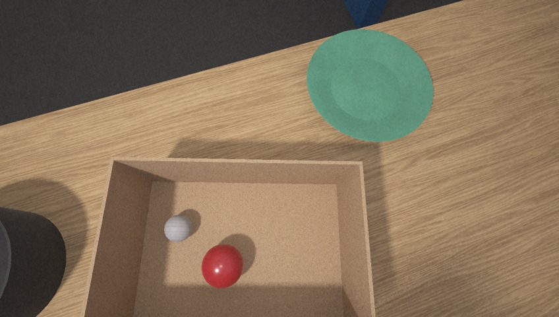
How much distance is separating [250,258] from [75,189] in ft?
0.957

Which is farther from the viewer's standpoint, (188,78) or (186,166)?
(188,78)

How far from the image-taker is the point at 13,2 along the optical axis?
129.8 centimetres

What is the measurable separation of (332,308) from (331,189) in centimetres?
17.0

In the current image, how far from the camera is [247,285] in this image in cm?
40.2

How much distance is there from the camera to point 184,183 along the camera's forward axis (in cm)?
44.1

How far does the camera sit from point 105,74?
1211 mm

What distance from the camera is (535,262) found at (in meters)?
0.433

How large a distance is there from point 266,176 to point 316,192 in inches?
3.68

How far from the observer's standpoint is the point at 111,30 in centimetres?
127.8

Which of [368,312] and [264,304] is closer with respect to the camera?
[368,312]

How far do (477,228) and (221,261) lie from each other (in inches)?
15.71

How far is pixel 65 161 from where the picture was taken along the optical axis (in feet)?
1.463

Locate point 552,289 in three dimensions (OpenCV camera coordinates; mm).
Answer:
(413, 198, 423)

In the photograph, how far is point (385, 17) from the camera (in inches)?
53.99

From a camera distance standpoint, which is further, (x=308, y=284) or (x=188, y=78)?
(x=188, y=78)

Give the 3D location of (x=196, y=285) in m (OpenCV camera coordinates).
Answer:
(-0.118, 0.181, 0.399)
